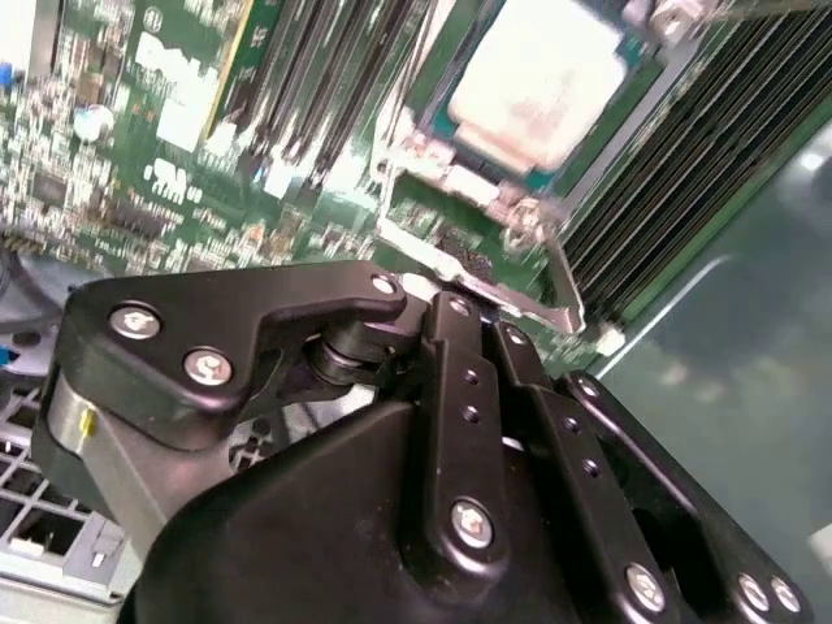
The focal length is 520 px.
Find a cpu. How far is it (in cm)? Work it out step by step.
Position in the image: (536, 81)
Endpoints: (471, 33), (597, 138)
Apparent size = sqrt((597 - 471)**2 + (138 - 33)**2) = 164 px
Real size ~ 5.3 cm
Distance = focal length * real size / apparent size = 520 * 5.3 / 164 = 16.8 cm
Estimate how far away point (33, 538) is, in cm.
18.3
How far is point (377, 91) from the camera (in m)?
0.163
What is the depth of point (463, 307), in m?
0.126
